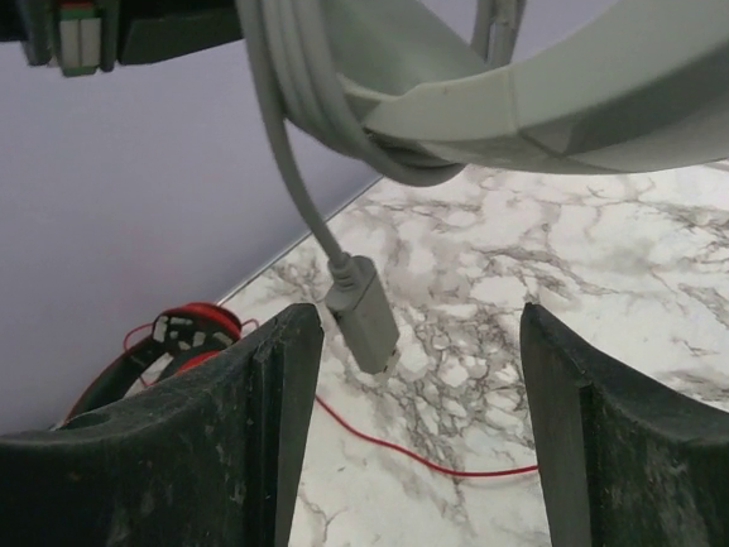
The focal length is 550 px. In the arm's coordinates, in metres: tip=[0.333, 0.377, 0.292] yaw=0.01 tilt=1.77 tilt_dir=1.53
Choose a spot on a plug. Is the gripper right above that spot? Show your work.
Plug: at (358, 303)
Going straight down, the gripper lands at: (418, 316)
Gap right in the image ≈ -0.013 m
Gap up in the image ≈ -0.004 m
Image right, in the arm's axes = (cos(yaw), sin(yaw)) = (cos(0.01), sin(0.01)) = (1.000, 0.010)
Image up, in the arm's axes = (-sin(yaw), cos(yaw)) = (-0.010, 1.000)
Move = gap right · image right + gap up · image up = -0.013 · (1.000, 0.010) + (-0.004) · (-0.010, 1.000) = (-0.013, -0.004) m
Target = tip + move = (0.333, 0.377) + (-0.013, -0.004) = (0.320, 0.373) m
Length of the move = √((-0.013)² + (-0.004)²) = 0.014 m
Lined up (within 0.02 m)? 0.014 < 0.02, so yes
